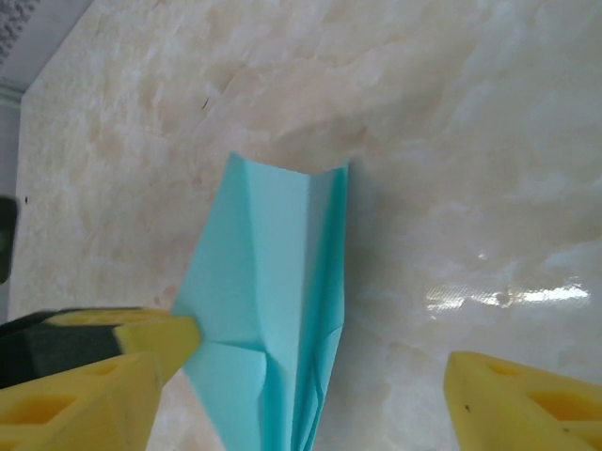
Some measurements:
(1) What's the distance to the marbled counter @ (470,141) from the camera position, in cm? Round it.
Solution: 17
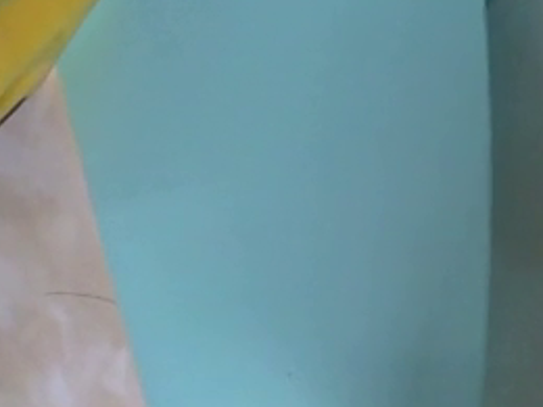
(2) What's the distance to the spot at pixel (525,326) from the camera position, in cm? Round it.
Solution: 10
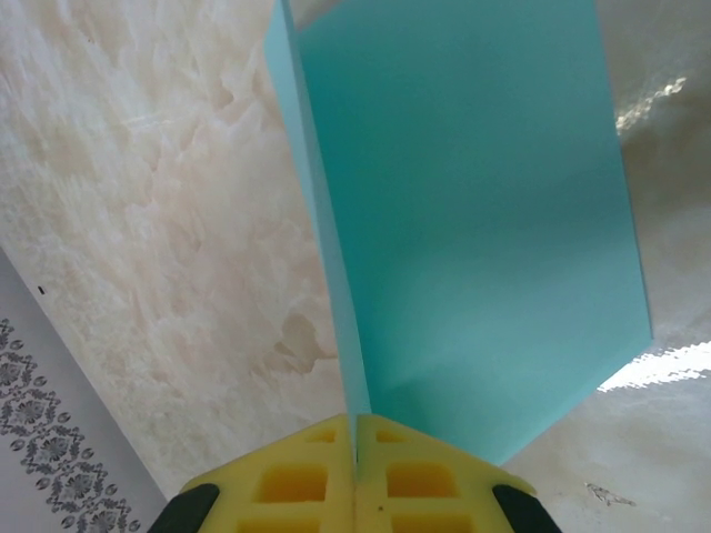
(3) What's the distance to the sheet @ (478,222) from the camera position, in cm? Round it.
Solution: 12
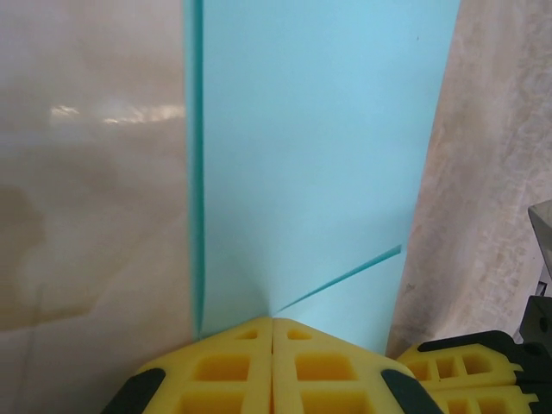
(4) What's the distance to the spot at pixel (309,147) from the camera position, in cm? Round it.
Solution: 9
